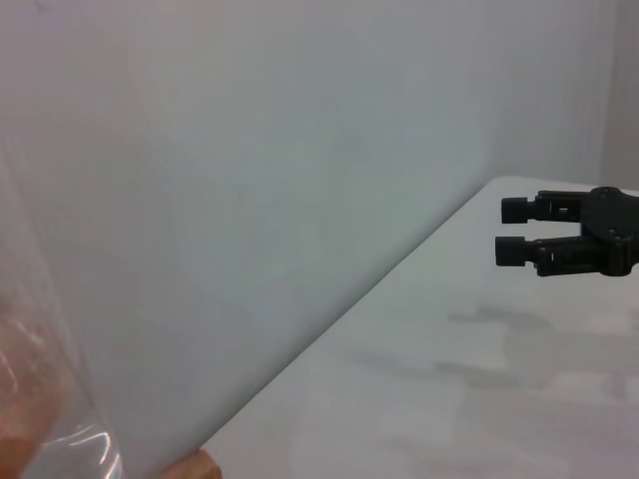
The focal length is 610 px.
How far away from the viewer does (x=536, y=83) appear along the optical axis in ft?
2.744

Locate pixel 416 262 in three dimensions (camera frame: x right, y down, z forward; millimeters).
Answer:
(112, 22, 653)

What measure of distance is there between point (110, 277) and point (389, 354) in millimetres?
259

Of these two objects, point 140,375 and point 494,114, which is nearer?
point 140,375

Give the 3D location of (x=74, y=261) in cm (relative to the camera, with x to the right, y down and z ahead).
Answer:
(-13.5, 1.1, 34.6)

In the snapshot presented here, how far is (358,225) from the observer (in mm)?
577

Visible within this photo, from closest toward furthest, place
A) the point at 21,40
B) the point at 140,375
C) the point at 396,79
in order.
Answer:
the point at 21,40 < the point at 140,375 < the point at 396,79

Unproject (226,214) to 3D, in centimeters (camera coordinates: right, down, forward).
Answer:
(-6.2, -2.0, 43.3)

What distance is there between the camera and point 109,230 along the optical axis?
0.359m

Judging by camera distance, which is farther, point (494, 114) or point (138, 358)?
point (494, 114)

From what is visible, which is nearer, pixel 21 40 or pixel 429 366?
pixel 21 40

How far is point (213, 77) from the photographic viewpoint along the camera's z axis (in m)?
0.395

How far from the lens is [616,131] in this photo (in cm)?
113.0

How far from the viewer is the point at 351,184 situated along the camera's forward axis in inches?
21.77

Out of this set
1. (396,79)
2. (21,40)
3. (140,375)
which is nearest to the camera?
(21,40)

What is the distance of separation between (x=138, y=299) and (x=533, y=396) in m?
0.303

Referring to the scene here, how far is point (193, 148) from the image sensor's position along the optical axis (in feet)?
1.298

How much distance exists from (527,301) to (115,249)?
0.385 meters

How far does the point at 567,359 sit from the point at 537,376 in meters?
0.034

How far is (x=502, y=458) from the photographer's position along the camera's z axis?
0.423 meters

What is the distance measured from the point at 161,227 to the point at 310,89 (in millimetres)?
169

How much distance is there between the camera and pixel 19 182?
311mm

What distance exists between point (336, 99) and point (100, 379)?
0.285 metres
